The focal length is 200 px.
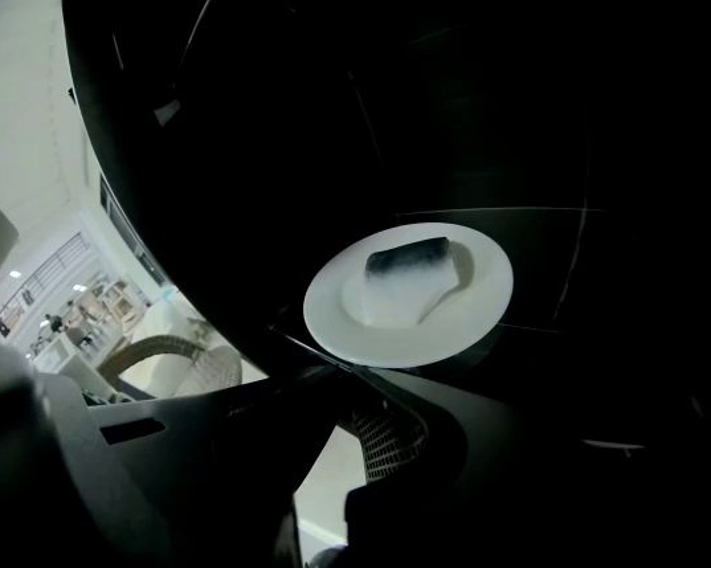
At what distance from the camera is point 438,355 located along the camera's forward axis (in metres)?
0.106

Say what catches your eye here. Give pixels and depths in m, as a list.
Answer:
- plate (342, 310): 0.147 m

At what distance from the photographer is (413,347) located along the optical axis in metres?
0.114

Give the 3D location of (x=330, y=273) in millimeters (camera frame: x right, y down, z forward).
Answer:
(-23, -9, 179)

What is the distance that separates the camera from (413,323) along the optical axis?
0.127 meters

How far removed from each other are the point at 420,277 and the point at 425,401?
0.281ft

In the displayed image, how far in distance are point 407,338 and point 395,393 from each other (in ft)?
0.165

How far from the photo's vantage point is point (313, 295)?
0.160 meters

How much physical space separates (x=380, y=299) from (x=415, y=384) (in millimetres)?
67

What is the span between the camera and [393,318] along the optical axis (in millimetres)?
131

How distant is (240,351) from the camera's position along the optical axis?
163mm

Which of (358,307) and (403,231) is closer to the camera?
(358,307)

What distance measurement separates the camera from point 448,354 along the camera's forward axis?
0.105 m

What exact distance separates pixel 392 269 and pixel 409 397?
0.091 m

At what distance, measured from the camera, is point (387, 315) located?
0.435 ft

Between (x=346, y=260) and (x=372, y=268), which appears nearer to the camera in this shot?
(x=372, y=268)

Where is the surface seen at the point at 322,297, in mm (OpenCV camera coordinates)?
(-26, 11, 158)
